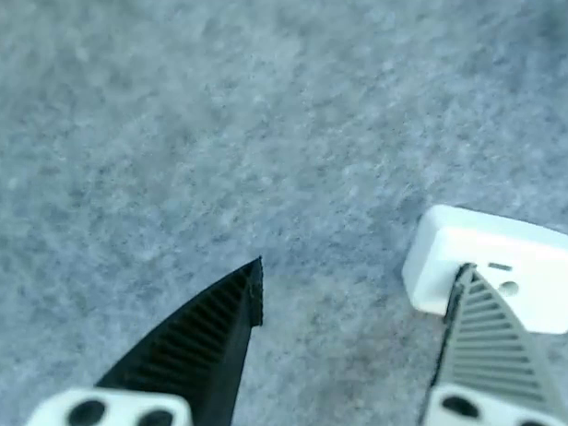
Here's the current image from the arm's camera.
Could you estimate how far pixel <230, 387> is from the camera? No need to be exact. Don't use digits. ten centimetres
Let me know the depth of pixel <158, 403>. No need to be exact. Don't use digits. seven centimetres
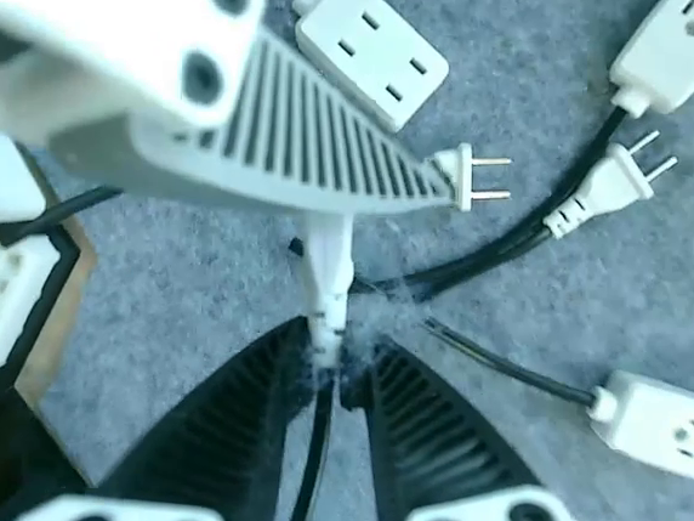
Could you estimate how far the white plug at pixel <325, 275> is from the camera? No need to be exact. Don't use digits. twelve centimetres
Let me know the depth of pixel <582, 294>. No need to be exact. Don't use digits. twenty-two centimetres
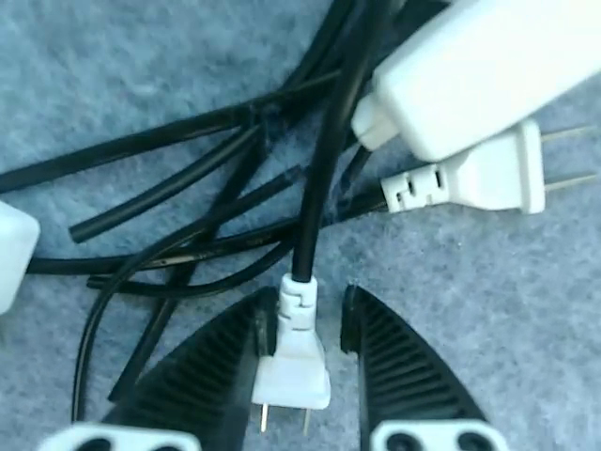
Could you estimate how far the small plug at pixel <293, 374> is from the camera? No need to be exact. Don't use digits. twelve centimetres
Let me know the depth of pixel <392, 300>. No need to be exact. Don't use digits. twelve centimetres
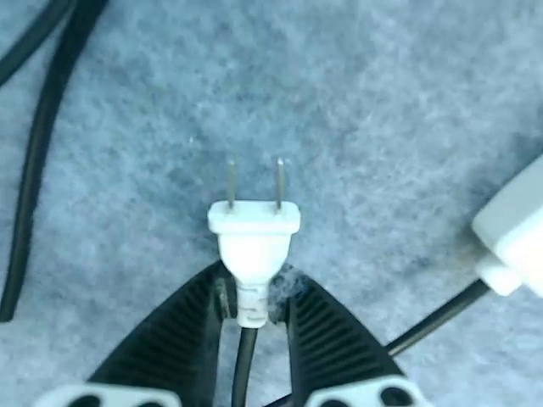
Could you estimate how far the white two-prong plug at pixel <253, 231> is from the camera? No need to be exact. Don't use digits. ten centimetres
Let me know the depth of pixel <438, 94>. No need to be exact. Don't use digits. ten centimetres
